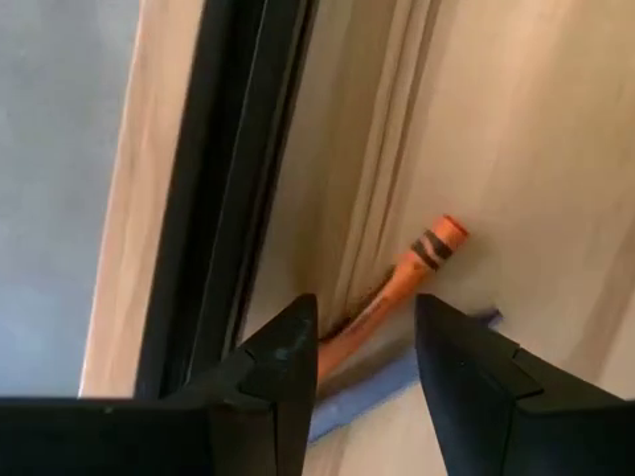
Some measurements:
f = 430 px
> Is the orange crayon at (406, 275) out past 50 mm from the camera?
Yep.
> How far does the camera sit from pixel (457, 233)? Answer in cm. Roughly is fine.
Approx. 10 cm.
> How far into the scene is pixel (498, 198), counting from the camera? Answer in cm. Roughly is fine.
Approx. 10 cm.
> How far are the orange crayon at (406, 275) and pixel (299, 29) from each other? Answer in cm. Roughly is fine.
Approx. 7 cm.
